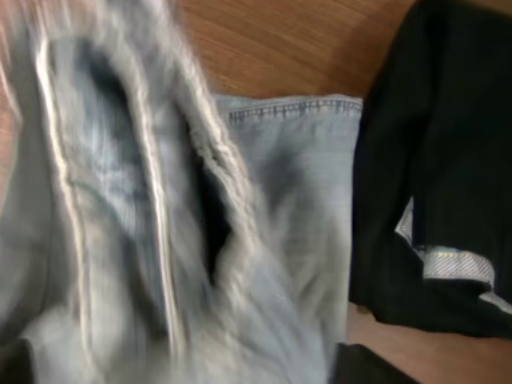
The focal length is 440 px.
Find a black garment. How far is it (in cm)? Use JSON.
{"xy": [495, 193], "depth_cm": 32.0}
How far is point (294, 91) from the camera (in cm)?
36.8
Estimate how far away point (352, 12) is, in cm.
37.9
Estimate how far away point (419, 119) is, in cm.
33.2
